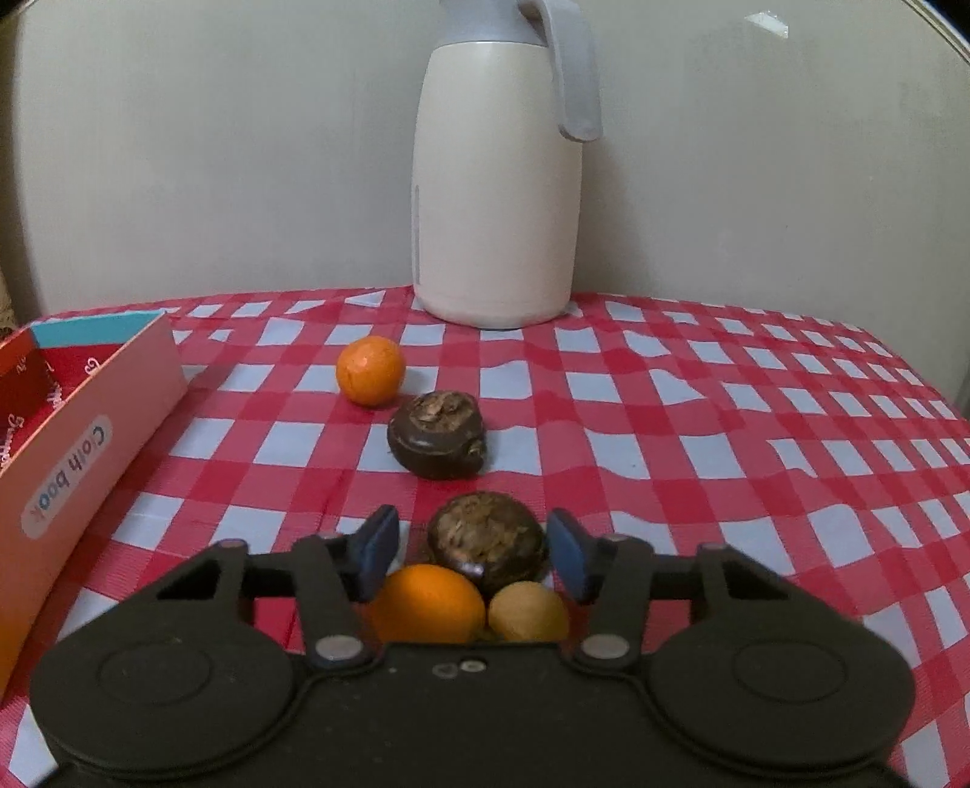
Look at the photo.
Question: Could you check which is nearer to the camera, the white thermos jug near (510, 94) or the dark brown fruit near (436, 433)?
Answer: The dark brown fruit.

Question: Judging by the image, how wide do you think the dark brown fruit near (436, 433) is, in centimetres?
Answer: 4.2 centimeters.

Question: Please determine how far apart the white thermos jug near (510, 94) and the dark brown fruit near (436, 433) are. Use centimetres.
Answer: 21.8 centimeters.

